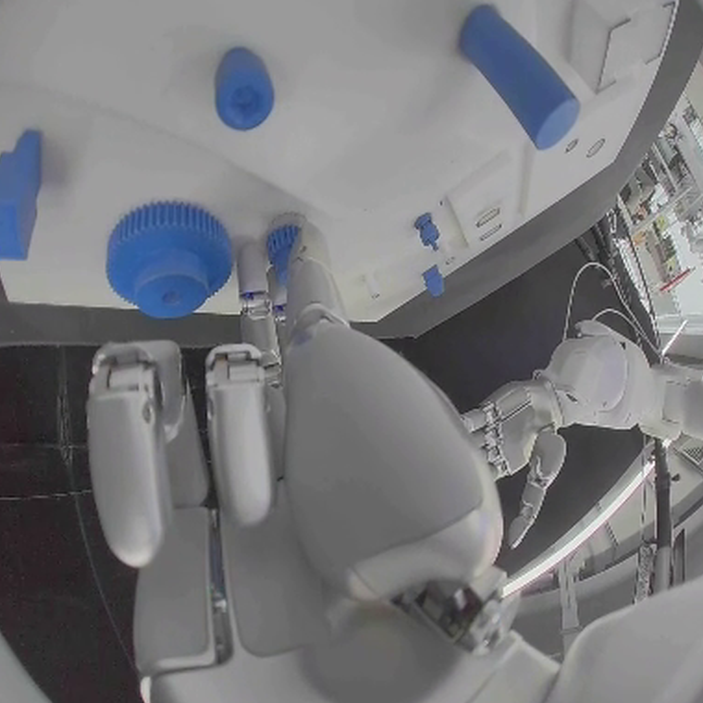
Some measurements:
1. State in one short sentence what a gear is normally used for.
A gear is used to transfer rotation between parts of a machine.
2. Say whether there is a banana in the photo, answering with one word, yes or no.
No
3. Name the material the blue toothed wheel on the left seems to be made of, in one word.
Plastic
4. Order the gear @ (x=169, y=256) and point (x=156, y=154) by distance to the camera: which is closest?
point (x=156, y=154)
